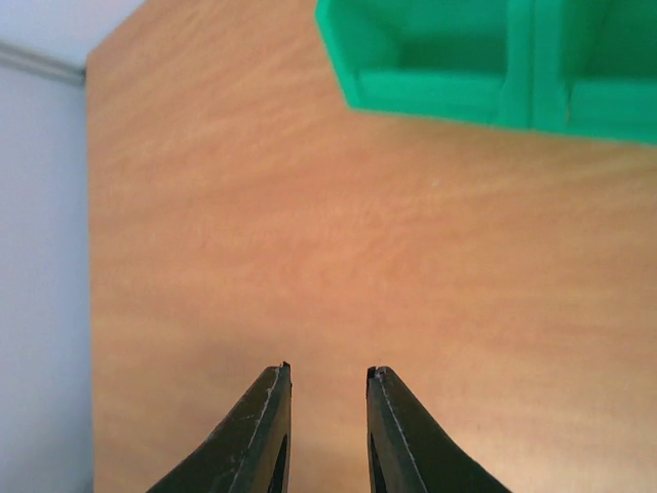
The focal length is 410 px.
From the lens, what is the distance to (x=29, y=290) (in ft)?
2.043

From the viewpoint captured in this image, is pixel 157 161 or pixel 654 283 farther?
pixel 157 161

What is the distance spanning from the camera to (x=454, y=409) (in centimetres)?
25.6

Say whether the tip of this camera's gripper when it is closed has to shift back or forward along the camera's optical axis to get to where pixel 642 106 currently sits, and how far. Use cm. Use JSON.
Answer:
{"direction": "forward", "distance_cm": 7.0}

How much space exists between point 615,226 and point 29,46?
80.6 centimetres

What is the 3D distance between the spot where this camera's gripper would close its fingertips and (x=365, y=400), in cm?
22.2

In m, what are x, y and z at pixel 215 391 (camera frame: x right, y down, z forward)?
(-0.115, 0.154, 0.417)

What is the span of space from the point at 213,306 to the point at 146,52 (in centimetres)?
34.9

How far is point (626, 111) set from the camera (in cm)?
17.1

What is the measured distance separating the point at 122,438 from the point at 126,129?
1.397 ft

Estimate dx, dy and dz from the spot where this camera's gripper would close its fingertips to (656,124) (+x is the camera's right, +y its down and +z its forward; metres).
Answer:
(0.138, -0.083, 0.072)

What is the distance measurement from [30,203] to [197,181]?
0.378 m

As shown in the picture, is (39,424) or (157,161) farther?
(39,424)

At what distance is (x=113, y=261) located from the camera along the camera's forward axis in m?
0.575

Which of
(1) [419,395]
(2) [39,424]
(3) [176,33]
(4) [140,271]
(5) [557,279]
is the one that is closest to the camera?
(5) [557,279]

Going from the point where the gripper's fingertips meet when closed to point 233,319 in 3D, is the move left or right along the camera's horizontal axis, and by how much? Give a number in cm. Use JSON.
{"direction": "left", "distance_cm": 9.1}

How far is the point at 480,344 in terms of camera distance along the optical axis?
24.6cm

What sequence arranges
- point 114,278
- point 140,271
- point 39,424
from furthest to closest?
1. point 39,424
2. point 114,278
3. point 140,271

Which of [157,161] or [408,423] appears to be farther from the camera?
[157,161]

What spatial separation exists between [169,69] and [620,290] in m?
0.497

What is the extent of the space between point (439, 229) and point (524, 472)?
151mm

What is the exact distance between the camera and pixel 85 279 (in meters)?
0.683

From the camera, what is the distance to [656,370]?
0.633ft

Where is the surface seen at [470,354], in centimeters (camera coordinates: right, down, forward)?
(9.0, 6.9, 25.0)

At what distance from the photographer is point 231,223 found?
0.403 metres

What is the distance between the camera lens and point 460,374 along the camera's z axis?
0.254 meters

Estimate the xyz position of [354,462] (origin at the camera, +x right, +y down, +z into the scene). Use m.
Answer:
(0.022, 0.167, 0.305)
